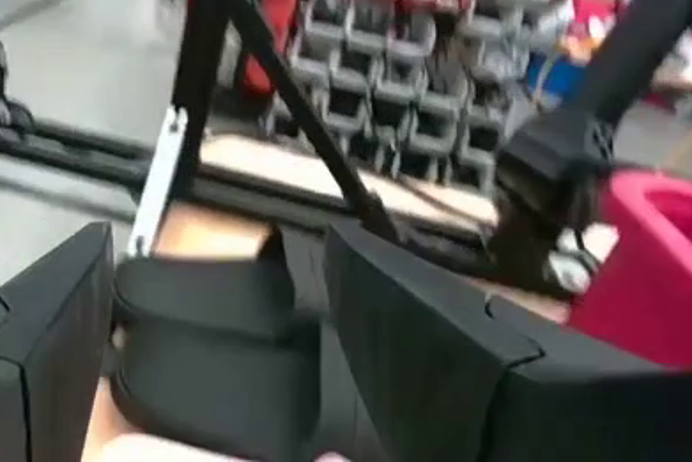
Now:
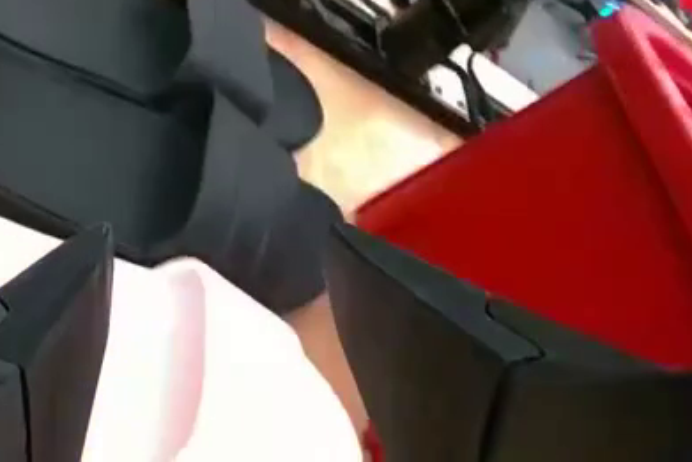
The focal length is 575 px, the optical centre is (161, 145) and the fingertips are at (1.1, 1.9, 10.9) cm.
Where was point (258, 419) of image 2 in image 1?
out of view
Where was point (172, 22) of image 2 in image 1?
[282, 279]
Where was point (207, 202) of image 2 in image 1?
[330, 407]
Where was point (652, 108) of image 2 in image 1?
[655, 250]
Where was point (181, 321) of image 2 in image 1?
out of view
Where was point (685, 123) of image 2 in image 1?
[678, 253]
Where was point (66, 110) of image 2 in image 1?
[216, 362]
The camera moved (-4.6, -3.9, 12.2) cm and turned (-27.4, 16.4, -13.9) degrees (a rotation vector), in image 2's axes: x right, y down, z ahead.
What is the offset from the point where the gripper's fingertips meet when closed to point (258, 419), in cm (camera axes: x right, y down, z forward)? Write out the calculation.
Match in image 1: out of view, so can't triangulate
Depth by eye ~ 22.3 cm
Right of the camera = (x - centre x) * depth / focal length = (258 - 161) * 22.3 / 575 = 3.8 cm
Down from the camera = (y - centre y) * depth / focal length = (419 - 145) * 22.3 / 575 = 10.6 cm
From the fingertips = (right, down, depth) - fingertips = (3.8, 10.6, 22.3) - (1.1, 1.9, 10.9) = (2.7, 8.7, 11.4) cm
Would closing now pinch that exact spot? no
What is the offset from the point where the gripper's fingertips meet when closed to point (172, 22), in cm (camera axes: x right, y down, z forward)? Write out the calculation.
Match in image 1: (282, 279)
Lens distortion: small
Corrected for the turn = (282, 279) rotated by (27.4, -16.4, 13.9) degrees = (113, 4)
Disparity in x = 113 - 172 = -59 px
Pixels from centre = 113 - 161 = -48 px
Depth = (focal length * move right - pixels from centre * move ahead) / disparity = (575 * (-4.6) - (-48) * 12.2) / (-59) = (-2645 - (-585.6)) / (-59) = -2059.4 / (-59) = 34.9 cm
Right of the camera = (x - centre x) * depth / focal length = (172 - 161) * 34.9 / 575 = 0.7 cm
Down from the camera = (y - centre y) * depth / focal length = (22 - 145) * 34.9 / 575 = -7.5 cm
From the fingertips = (right, down, depth) - fingertips = (0.7, -7.5, 34.9) - (1.1, 1.9, 10.9) = (-0.4, -9.4, 24.0) cm
Would closing now pinch that exact spot? no
